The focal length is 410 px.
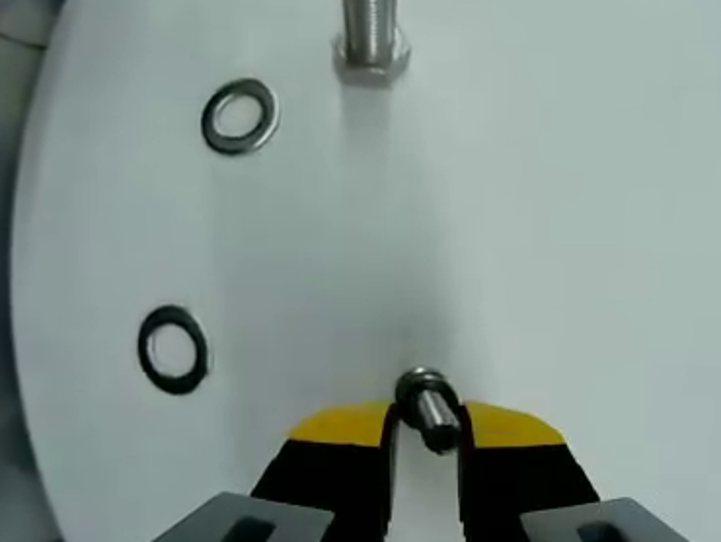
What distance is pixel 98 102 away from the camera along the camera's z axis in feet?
0.56

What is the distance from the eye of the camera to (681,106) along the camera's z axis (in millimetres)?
153

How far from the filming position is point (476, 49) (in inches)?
6.34

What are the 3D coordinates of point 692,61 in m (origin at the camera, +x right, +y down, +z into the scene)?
(0.188, -0.116, 0.156)

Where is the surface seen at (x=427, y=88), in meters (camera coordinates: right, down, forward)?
(0.027, -0.076, 0.160)

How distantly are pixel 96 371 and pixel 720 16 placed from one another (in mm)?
420

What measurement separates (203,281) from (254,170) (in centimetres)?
4.9

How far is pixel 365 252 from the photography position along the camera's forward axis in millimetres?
154

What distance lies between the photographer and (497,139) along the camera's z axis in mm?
156

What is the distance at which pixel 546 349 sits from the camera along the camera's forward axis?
5.74 inches

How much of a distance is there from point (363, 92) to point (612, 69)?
12.5cm

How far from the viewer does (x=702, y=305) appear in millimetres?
143

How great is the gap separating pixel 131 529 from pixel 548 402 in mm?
197

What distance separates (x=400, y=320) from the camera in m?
0.15

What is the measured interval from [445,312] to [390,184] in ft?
0.17

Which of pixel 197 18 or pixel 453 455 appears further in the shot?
pixel 197 18

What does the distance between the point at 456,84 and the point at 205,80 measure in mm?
114

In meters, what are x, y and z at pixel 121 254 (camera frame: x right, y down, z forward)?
(-0.105, -0.004, 0.160)

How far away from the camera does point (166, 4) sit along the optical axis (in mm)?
174

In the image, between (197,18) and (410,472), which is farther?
(197,18)
